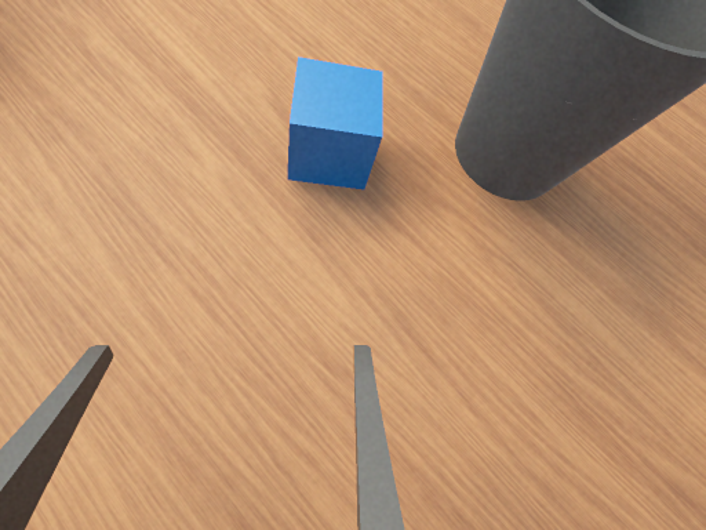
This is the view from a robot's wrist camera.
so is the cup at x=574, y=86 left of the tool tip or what No
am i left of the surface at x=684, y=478 Yes
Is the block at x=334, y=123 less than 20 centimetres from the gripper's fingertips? Yes
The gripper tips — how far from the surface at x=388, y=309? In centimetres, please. 9.2
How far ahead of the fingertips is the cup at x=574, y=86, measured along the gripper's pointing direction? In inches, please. 3.2
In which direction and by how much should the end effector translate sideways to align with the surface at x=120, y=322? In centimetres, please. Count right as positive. -6.2
